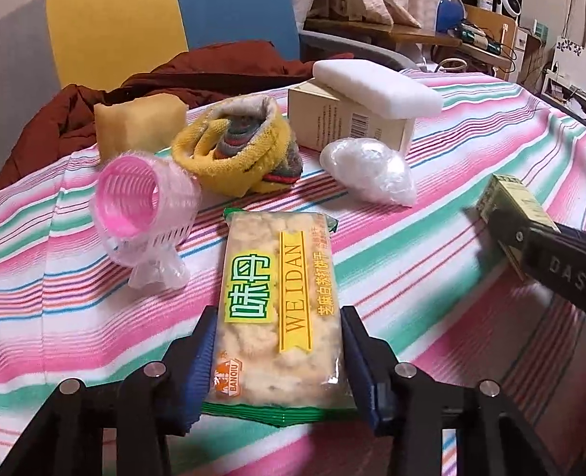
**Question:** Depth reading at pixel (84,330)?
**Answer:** roughly 12.3 centimetres

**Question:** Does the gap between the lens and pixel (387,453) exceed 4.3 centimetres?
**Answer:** yes

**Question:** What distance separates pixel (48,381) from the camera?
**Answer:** roughly 9.7 centimetres

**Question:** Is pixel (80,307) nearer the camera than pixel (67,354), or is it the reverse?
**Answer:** pixel (67,354)

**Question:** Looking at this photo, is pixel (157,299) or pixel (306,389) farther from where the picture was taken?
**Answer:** pixel (157,299)

